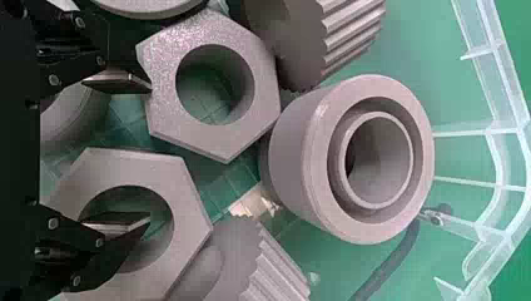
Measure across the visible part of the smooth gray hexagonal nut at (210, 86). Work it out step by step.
Actual span ~ 8.1 cm
Edge pixels: (148, 96), (276, 76)
Span in pixels = sqrt((276 - 148)**2 + (96 - 76)**2) = 130 px
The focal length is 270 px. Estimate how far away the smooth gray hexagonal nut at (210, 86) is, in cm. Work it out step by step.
Distance = focal length * actual span / span in pixels = 270 * 8.1 / 130 = 16.8 cm
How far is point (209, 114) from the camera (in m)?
0.220
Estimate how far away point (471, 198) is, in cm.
17.3
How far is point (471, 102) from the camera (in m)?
0.158
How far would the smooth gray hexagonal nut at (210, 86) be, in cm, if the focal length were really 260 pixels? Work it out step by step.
Distance = focal length * actual span / span in pixels = 260 * 8.1 / 130 = 16.2 cm
